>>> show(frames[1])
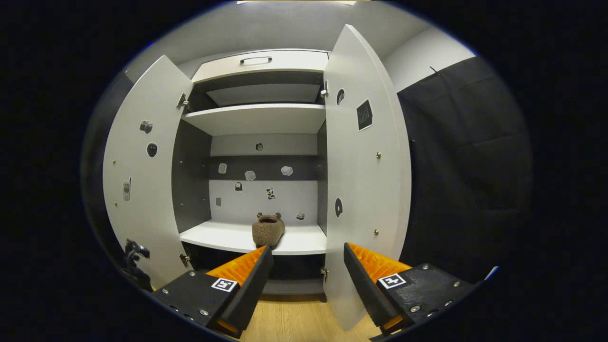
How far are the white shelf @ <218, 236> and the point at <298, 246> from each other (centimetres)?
27.8
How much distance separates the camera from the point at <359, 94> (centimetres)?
19.0
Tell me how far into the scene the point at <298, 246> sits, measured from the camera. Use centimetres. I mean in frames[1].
41.5
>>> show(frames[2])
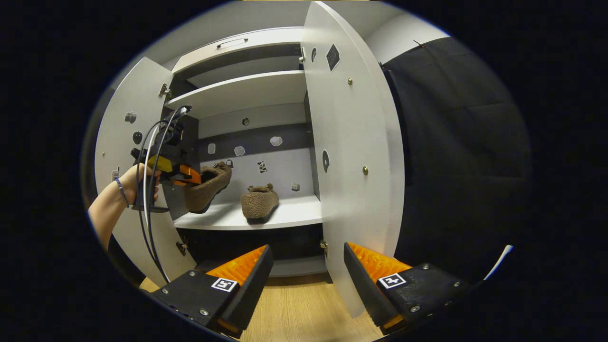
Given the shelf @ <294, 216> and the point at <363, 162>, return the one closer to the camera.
point at <363, 162>
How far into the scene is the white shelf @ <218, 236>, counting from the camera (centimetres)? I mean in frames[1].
42.3
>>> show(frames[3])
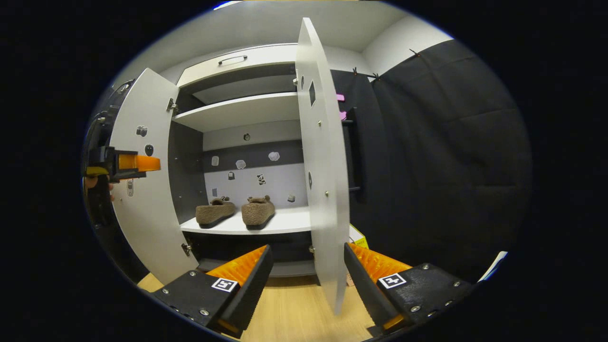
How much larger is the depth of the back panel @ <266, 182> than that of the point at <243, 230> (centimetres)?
26.9
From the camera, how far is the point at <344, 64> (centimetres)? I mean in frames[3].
106.7
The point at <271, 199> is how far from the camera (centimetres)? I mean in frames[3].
69.9
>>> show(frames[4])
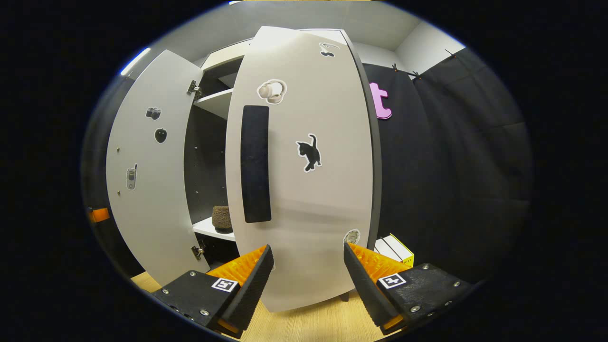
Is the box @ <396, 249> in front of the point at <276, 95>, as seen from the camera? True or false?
False.
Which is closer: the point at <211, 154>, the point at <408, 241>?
point at <211, 154>
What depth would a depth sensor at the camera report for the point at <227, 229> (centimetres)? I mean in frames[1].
51.5
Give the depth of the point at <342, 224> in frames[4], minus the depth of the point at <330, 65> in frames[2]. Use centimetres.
13.8
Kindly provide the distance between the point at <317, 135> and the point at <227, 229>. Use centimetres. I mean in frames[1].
59.5
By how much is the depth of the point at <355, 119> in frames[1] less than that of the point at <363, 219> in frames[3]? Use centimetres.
71.1
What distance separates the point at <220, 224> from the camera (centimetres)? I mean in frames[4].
34.7
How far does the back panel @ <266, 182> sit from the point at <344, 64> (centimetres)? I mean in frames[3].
143.0
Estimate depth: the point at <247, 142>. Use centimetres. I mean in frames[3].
67.7
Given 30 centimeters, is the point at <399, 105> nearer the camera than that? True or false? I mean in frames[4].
False.
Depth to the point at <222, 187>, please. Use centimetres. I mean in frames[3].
67.5
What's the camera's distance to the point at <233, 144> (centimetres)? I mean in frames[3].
67.1
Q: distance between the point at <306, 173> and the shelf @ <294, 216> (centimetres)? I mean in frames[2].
27.2
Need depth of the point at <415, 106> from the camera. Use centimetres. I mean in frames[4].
75.8
